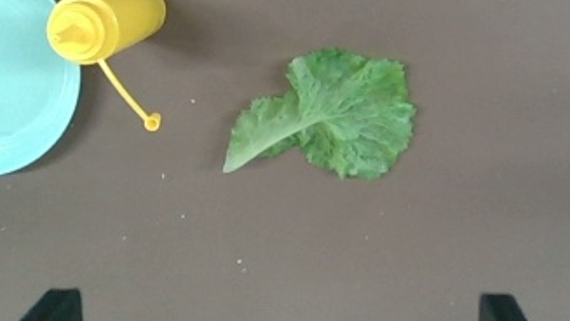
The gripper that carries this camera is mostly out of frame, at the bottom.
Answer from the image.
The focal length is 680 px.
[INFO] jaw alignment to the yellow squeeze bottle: Left by 0.141m / up by 0.053m.
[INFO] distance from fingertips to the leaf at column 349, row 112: 0.420m.
